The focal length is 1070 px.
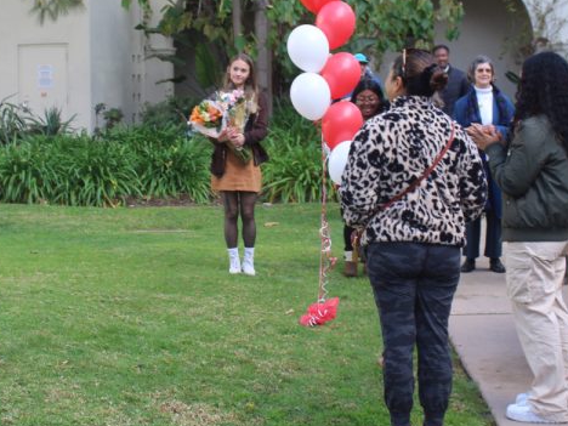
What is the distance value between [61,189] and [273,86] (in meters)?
6.42

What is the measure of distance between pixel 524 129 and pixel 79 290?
422 centimetres

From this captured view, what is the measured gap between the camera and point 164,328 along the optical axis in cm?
714

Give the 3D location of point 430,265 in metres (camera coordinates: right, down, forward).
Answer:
(0.65, 0.23, 4.81)

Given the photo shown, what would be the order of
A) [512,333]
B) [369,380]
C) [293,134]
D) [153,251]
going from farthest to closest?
1. [293,134]
2. [153,251]
3. [512,333]
4. [369,380]

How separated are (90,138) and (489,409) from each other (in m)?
12.0

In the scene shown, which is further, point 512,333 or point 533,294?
point 512,333

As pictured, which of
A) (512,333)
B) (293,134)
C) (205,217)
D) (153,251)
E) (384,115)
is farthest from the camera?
(293,134)

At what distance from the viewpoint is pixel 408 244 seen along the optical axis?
4.77 m

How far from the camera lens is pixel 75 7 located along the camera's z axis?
17694 millimetres

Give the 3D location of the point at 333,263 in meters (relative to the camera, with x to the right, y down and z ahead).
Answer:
(0.42, 0.44, 9.29)

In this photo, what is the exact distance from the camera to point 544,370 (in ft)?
18.0

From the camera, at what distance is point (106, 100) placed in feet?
61.1

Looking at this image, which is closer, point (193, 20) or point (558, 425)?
point (558, 425)

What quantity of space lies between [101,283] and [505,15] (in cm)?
1452

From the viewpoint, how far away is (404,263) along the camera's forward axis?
4.78 metres

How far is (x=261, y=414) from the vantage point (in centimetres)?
553

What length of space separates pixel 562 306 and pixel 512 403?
65cm

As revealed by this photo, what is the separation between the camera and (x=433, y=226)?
4.79 metres

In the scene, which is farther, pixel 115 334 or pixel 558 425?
pixel 115 334

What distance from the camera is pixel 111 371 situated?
19.8 ft

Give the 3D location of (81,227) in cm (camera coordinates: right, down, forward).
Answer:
(-242, 17, 1279)

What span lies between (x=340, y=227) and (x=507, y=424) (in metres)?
6.80
